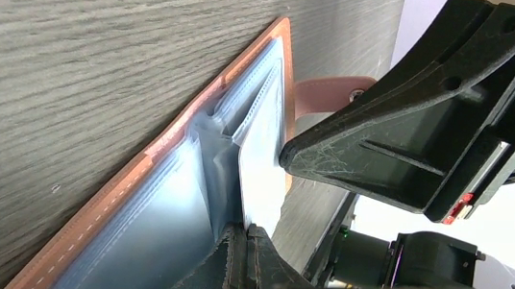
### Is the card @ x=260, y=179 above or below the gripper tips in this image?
above

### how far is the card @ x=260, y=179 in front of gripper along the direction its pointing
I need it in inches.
0.8 inches

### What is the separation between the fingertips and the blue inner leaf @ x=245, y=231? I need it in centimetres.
1.6 centimetres

